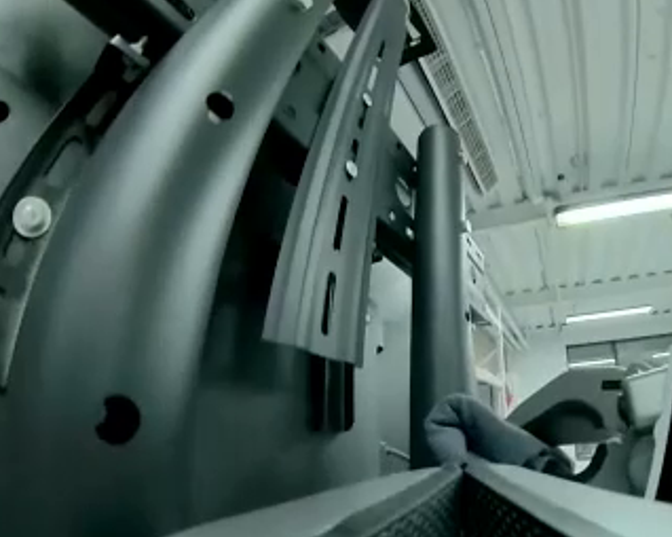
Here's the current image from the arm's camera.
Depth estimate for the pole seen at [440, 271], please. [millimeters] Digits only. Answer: 251
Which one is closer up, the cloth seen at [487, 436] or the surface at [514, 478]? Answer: surface at [514, 478]
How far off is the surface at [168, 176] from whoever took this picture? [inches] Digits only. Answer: 3.5
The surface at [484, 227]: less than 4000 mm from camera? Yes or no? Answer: yes
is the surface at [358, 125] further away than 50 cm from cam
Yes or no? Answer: no
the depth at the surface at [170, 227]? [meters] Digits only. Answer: 0.085
